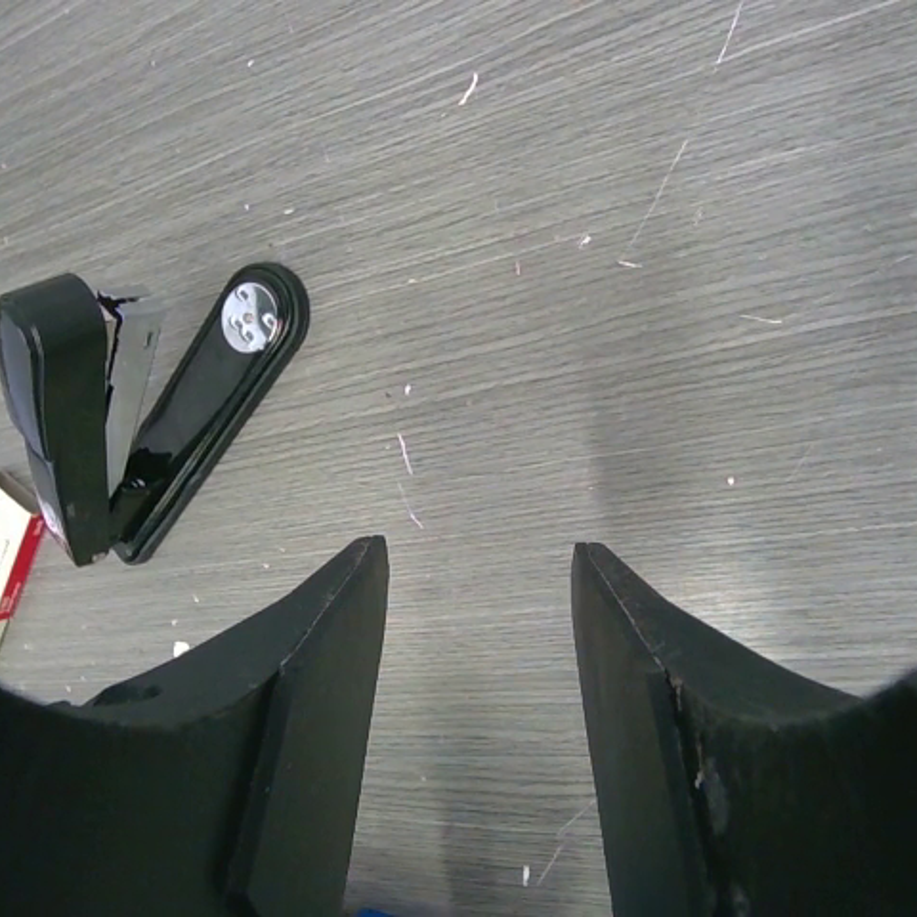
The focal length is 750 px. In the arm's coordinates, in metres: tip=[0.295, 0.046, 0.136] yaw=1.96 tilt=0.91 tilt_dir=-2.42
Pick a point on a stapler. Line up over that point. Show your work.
Stapler: at (113, 478)
Going straight down, the gripper lands at: (618, 506)
Error right in the picture ≈ -0.197 m
Error up in the picture ≈ 0.007 m
Picture right, in the arm's axes = (cos(yaw), sin(yaw)) = (cos(1.96), sin(1.96)) = (-0.379, 0.925)
Picture up, in the arm's axes = (-sin(yaw), cos(yaw)) = (-0.925, -0.379)
Move = error right · picture right + error up · picture up = -0.197 · (-0.379, 0.925) + 0.007 · (-0.925, -0.379) = (0.068, -0.185) m
Goal = tip + move = (0.295, 0.046) + (0.068, -0.185) = (0.363, -0.139) m
Distance to move = √(0.068² + (-0.185)²) = 0.197 m
Lined up before moving (within 0.02 m)? 0.197 ≥ 0.02, so no
